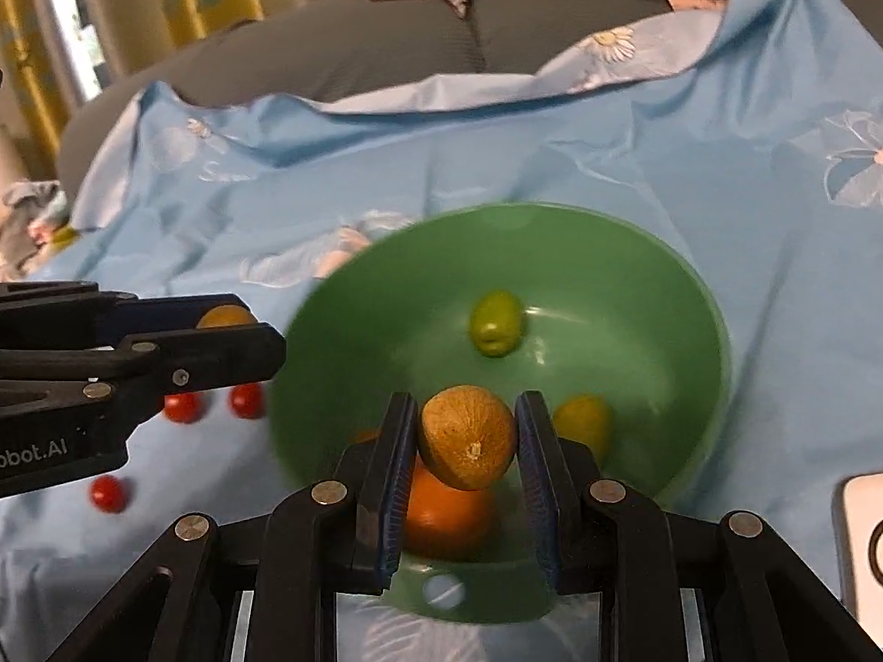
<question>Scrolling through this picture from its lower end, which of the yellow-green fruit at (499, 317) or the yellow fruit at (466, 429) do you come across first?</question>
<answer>the yellow fruit</answer>
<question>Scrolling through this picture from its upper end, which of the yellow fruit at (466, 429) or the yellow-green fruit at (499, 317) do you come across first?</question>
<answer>the yellow-green fruit</answer>
